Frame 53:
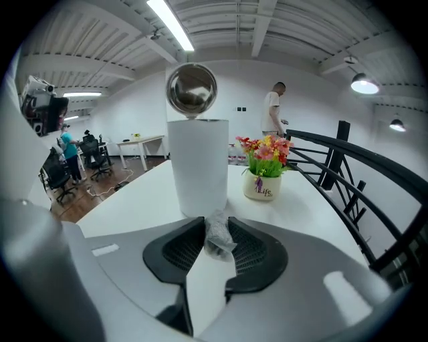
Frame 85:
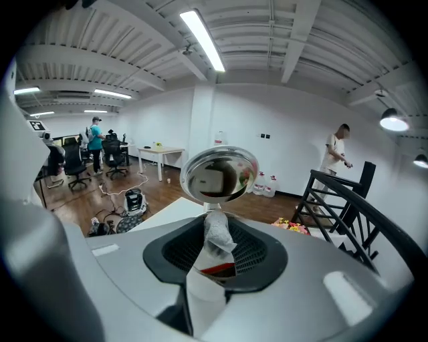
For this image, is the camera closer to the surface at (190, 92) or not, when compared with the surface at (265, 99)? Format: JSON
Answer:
{"result": false}
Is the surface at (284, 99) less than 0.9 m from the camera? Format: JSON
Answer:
{"result": false}
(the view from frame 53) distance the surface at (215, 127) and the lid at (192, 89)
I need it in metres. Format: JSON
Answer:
{"result_m": 0.15}
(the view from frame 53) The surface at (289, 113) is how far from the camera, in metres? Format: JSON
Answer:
{"result_m": 1.91}
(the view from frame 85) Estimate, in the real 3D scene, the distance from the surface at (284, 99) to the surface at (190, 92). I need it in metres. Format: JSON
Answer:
{"result_m": 2.44}
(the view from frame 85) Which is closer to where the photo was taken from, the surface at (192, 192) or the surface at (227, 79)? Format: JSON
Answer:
{"result": "surface at (192, 192)"}
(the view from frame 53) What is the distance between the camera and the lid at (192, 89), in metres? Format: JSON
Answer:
{"result_m": 0.20}
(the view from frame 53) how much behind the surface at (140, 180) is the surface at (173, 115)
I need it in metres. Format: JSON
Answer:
{"result_m": 1.92}
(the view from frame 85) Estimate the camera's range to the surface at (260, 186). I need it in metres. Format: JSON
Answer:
{"result_m": 2.19}
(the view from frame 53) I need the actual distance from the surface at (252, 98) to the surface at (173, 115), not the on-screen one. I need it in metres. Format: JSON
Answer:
{"result_m": 1.98}
